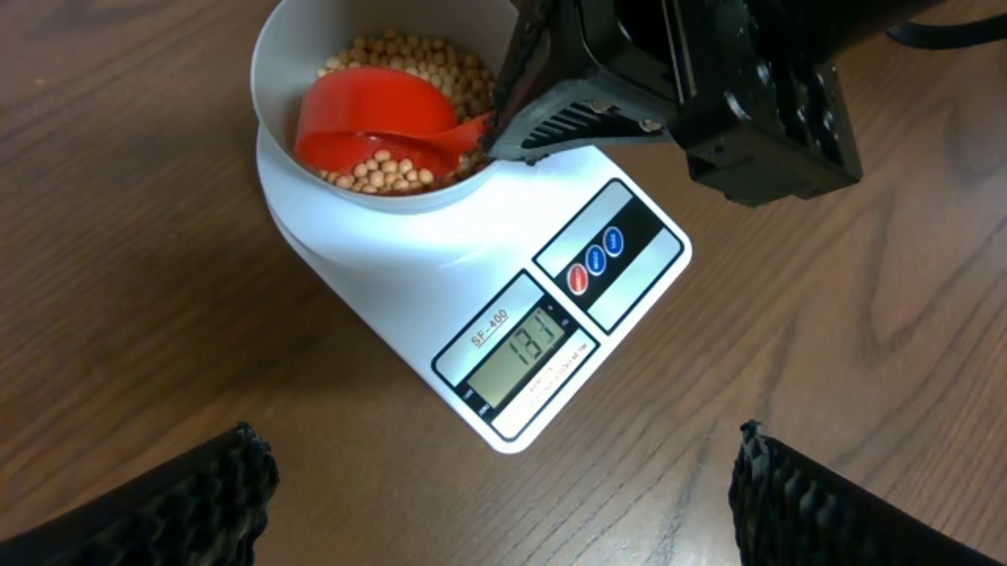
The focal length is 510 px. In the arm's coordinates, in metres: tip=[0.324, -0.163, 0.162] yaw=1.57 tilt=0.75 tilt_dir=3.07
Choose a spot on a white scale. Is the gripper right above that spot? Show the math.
White scale: at (505, 283)
Going straight down, the gripper lands at: (482, 448)
Gap right in the image ≈ 0.009 m
Gap up in the image ≈ 0.080 m
Image right, in the arm's axes = (cos(yaw), sin(yaw)) = (cos(1.57), sin(1.57)) = (0.001, 1.000)
Image up, in the arm's axes = (-sin(yaw), cos(yaw)) = (-1.000, 0.001)
Move = gap right * image right + gap up * image up = 0.009 * (0.001, 1.000) + 0.080 * (-1.000, 0.001) = (-0.080, 0.009) m
Goal = tip + move = (0.324, -0.163) + (-0.080, 0.009) = (0.244, -0.154) m
Length of the move = sqrt((-0.080)^2 + 0.009^2) = 0.081 m
Lined up (within 0.02 m)? 0.081 >= 0.02, so no
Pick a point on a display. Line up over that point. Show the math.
Display: at (532, 340)
Going straight down, the gripper lands at: (482, 448)
Gap right in the image ≈ 0.023 m
Gap up in the image ≈ 0.052 m
Image right, in the arm's axes = (cos(yaw), sin(yaw)) = (cos(1.57), sin(1.57)) = (0.001, 1.000)
Image up, in the arm's axes = (-sin(yaw), cos(yaw)) = (-1.000, 0.001)
Move = gap right * image right + gap up * image up = 0.023 * (0.001, 1.000) + 0.052 * (-1.000, 0.001) = (-0.052, 0.023) m
Goal = tip + move = (0.324, -0.163) + (-0.052, 0.023) = (0.272, -0.140) m
Length of the move = sqrt((-0.052)^2 + 0.023^2) = 0.057 m
Lined up before moving (within 0.02 m)? 0.057 >= 0.02, so no
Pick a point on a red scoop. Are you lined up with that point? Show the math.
Red scoop: at (375, 109)
Going straight down, the gripper lands at: (482, 448)
Gap right in the image ≈ -0.044 m
Gap up in the image ≈ 0.115 m
Image right, in the arm's axes = (cos(yaw), sin(yaw)) = (cos(1.57), sin(1.57)) = (0.001, 1.000)
Image up, in the arm's axes = (-sin(yaw), cos(yaw)) = (-1.000, 0.001)
Move = gap right * image right + gap up * image up = -0.044 * (0.001, 1.000) + 0.115 * (-1.000, 0.001) = (-0.115, -0.044) m
Goal = tip + move = (0.324, -0.163) + (-0.115, -0.044) = (0.209, -0.207) m
Length of the move = sqrt((-0.115)^2 + (-0.044)^2) = 0.123 m
Lined up (within 0.02 m)? 0.123 >= 0.02, so no
